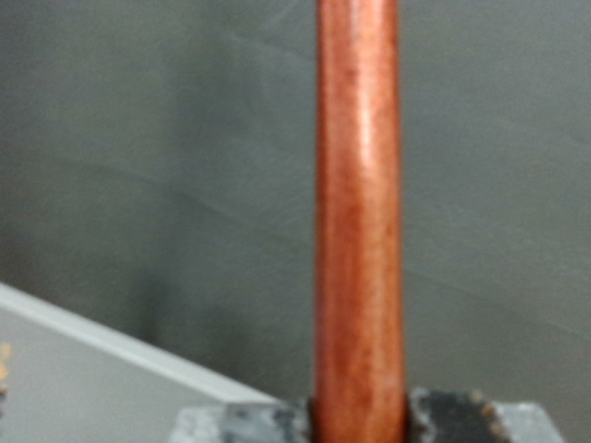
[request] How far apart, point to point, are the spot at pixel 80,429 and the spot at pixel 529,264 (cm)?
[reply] 31.7 centimeters
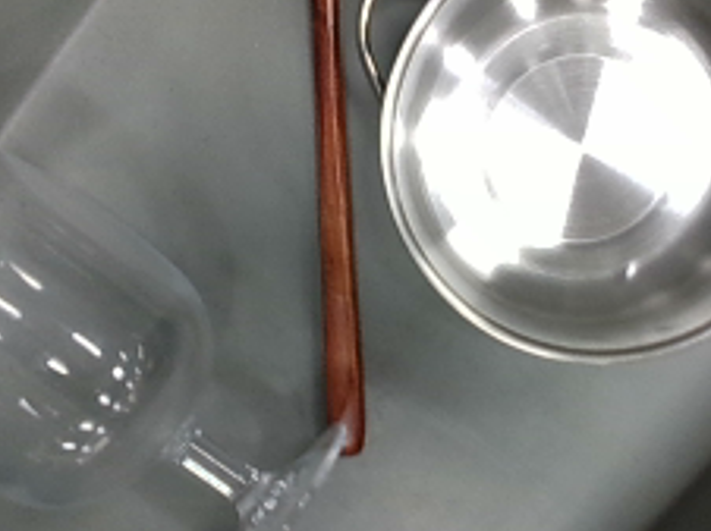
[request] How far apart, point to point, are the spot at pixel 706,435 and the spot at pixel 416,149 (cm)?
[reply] 13.7 centimeters
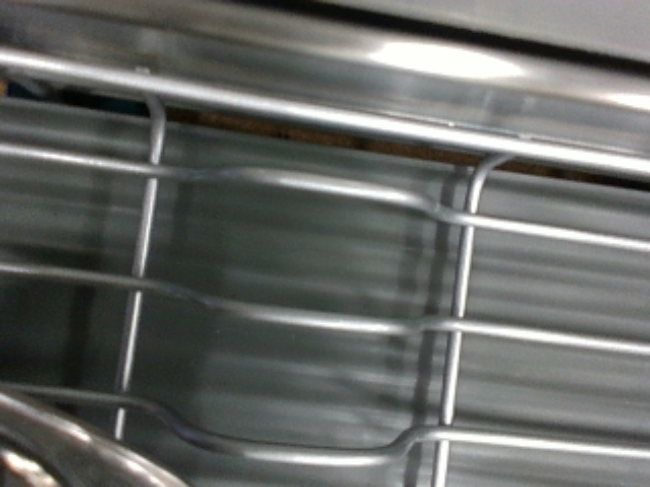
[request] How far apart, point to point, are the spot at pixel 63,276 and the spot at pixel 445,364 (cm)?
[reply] 10.9 centimeters
